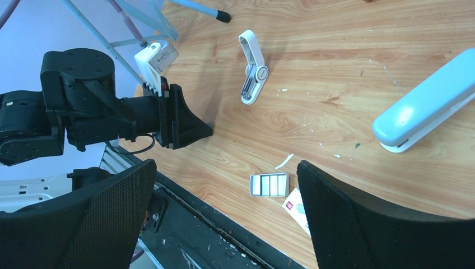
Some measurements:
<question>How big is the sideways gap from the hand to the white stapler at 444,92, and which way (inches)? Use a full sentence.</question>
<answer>Measured sideways from the fingers, the position of the white stapler at 444,92 is 7.0 in to the right.</answer>
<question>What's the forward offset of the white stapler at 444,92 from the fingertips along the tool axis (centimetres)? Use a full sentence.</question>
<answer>The approach depth from the fingertips to the white stapler at 444,92 is about 7.1 cm.</answer>
